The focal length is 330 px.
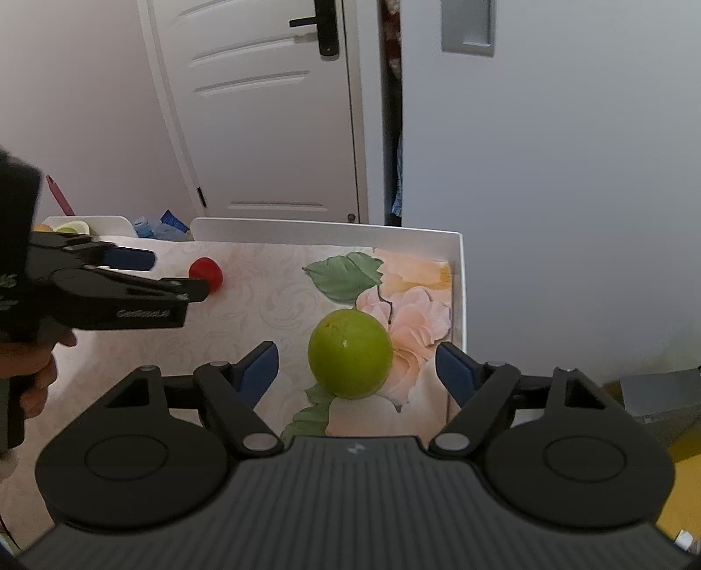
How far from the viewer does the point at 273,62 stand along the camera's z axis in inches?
36.34

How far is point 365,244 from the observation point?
0.282m

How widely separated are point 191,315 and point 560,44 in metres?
0.400

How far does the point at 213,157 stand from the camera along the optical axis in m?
1.240

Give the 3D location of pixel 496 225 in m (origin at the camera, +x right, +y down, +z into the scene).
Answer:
(0.153, -0.049, 0.328)

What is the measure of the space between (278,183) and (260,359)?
1.266 meters

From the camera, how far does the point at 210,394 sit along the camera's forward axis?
2.89 inches

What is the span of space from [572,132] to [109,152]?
1.301m

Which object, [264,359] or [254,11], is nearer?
[264,359]

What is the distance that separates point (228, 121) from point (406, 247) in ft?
3.739

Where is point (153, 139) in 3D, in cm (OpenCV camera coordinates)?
(-83.1, -54.4, 108.4)

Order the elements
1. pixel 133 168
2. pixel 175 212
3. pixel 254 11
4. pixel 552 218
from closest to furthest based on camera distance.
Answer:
1. pixel 552 218
2. pixel 254 11
3. pixel 133 168
4. pixel 175 212

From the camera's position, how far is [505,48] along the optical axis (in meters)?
0.202

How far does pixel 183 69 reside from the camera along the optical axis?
0.959 metres

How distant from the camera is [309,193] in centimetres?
129.4

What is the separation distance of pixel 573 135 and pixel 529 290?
8.34 inches

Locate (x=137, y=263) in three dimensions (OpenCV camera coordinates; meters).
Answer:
(-0.188, -0.007, 0.238)

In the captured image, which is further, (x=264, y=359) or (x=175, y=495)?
(x=264, y=359)

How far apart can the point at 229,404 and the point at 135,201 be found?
4.368ft

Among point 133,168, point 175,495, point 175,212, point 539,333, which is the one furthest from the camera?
point 175,212

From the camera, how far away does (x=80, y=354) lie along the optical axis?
227 mm

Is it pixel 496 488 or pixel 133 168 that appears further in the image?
pixel 133 168

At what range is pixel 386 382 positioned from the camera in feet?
0.682
